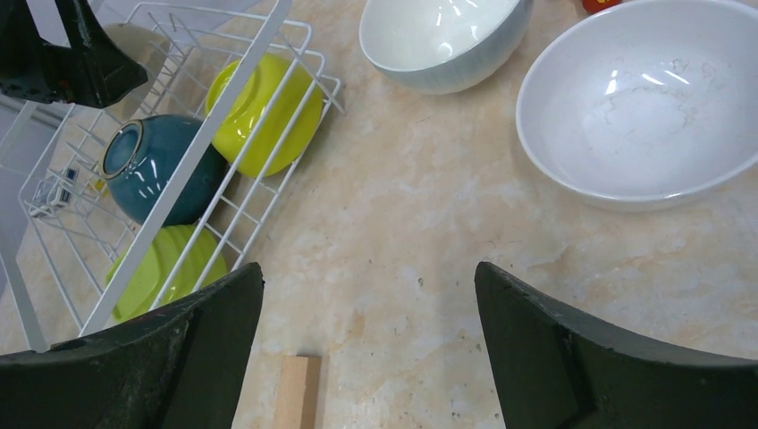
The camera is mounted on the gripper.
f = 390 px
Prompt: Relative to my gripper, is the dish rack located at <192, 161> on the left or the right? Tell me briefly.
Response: The dish rack located at <192, 161>? left.

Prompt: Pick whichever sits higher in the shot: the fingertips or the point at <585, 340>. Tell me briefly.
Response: In the shot, the fingertips appear higher than the point at <585, 340>.

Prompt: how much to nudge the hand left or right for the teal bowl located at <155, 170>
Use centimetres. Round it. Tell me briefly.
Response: Maybe 19 centimeters to the left.

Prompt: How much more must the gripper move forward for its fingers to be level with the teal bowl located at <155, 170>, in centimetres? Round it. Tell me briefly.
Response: 17 centimeters along the approach axis.

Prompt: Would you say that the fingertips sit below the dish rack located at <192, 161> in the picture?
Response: Yes.

